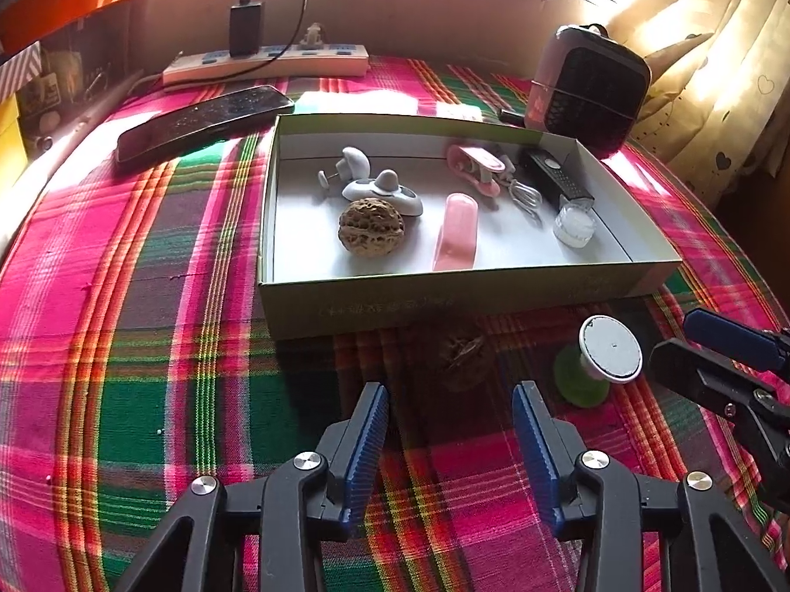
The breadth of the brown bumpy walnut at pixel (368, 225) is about 31 millimetres.
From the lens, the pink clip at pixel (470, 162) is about 238 millimetres away.
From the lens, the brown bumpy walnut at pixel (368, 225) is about 160 millimetres away.
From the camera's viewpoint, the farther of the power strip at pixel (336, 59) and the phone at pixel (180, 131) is the power strip.
